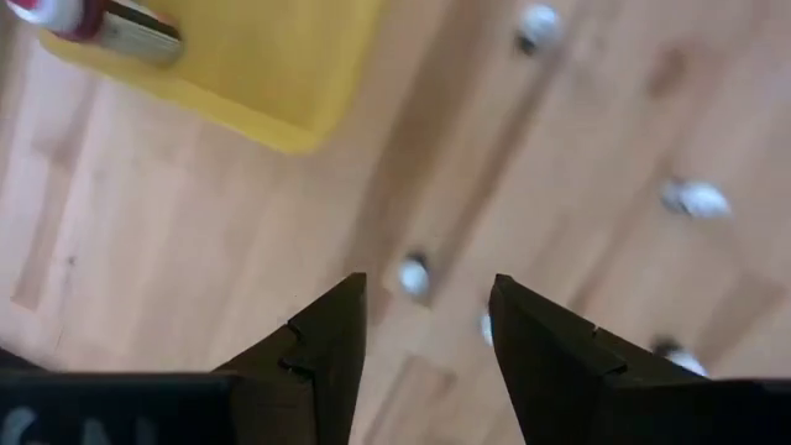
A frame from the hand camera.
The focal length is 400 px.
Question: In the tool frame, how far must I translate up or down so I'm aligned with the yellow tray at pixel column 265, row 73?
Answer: up by 2.4 inches

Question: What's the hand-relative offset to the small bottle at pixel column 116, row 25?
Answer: left by 7.5 inches; up by 3.5 inches; forward by 7.2 inches

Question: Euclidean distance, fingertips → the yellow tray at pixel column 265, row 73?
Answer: 10.3 inches

